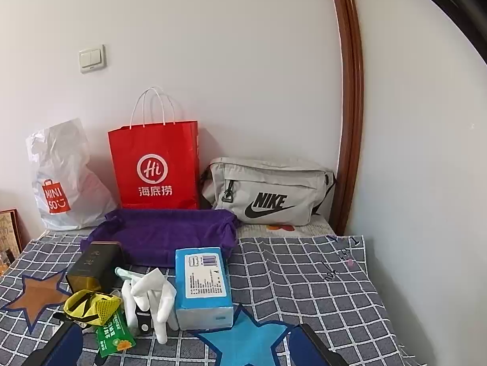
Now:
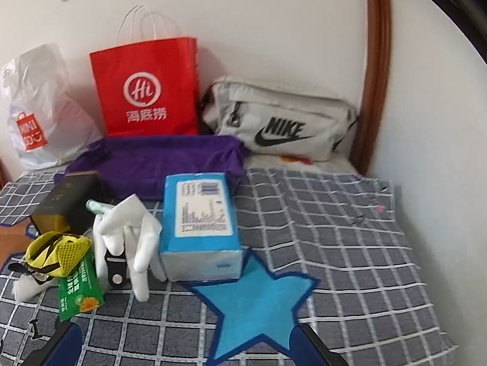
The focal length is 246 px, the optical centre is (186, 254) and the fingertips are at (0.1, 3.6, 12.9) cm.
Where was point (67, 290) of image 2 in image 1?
[104, 335]
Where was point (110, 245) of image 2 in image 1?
[140, 304]
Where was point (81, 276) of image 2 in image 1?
[116, 325]
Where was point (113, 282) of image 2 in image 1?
[142, 330]
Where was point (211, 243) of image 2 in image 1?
[211, 302]
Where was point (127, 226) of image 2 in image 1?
[150, 290]
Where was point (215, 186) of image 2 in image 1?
[213, 258]
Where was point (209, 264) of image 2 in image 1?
[210, 317]
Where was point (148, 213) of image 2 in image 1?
[167, 282]
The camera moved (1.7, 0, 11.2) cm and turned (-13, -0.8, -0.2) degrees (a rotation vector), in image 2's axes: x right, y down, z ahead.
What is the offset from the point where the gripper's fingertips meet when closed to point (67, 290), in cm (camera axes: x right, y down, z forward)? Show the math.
Match in image 1: (104, 335)
Lens distortion: too large to triangulate
Depth by eye ≈ 26.1 cm
Right of the camera ≈ -13.8 cm
Down from the camera ≈ 4.3 cm
Offset = (right, down, depth) - fingertips = (-13.8, 4.3, 26.1) - (0.1, 3.6, 12.9) = (-13.9, 0.7, 13.2) cm
Would closing now pinch that exact spot? no
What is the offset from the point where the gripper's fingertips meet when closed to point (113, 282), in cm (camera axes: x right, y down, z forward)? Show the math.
Match in image 1: (142, 330)
Lens distortion: small
Without the rotation = (142, 330) rotated by (13, 0.8, 0.2) degrees = (147, 272)
Parallax in x = 147 - 113 = 34 px
Pixels from centre = 147 - 186 = -39 px
Depth = (focal length * move right - pixels from centre * move ahead) / parallax = (246 * 1.7 - (-39) * 11.2) / 34 = (418.2 - (-436.8)) / 34 = 855 / 34 = 25.1 cm
Right of the camera ≈ -7.7 cm
Down from the camera ≈ 3.0 cm
Offset = (right, down, depth) - fingertips = (-7.7, 3.0, 25.1) - (0.1, 3.6, 12.9) = (-7.8, -0.6, 12.2) cm
Would closing now pinch that exact spot? no
